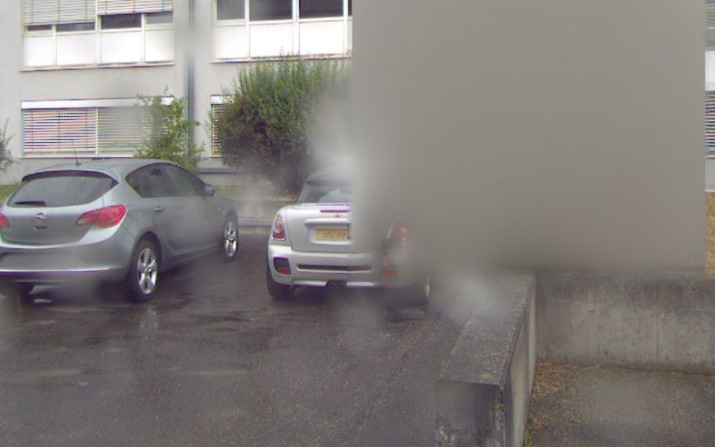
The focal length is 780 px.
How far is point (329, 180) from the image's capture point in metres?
8.05

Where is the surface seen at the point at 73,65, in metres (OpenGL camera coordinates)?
(-7.24, 3.82, -18.90)

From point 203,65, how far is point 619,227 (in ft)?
40.4

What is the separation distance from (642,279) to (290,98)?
853 centimetres

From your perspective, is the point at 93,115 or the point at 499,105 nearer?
the point at 499,105

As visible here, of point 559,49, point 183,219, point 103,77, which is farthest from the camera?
point 103,77

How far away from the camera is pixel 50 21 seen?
19019 mm

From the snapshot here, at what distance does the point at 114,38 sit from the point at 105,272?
12645mm

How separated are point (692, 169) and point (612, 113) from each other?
193 cm

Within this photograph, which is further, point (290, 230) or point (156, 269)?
point (156, 269)

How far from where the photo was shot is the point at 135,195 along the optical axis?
26.6ft

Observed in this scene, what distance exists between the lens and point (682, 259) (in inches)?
258

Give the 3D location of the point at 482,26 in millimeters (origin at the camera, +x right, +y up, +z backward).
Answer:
(2774, 4241, -17492)

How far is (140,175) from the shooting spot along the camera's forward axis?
8113 mm

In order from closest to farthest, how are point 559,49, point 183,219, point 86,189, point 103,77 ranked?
point 86,189 → point 183,219 → point 559,49 → point 103,77

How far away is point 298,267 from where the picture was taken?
26.3 ft

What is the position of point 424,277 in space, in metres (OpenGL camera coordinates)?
(0.65, -0.51, -7.99)

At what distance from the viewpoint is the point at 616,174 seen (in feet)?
57.0

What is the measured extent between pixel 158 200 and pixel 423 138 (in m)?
10.2

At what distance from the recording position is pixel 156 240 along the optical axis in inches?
343

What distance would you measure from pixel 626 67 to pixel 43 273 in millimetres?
13582

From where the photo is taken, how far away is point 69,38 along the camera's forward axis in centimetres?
1905

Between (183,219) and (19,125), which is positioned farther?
(19,125)
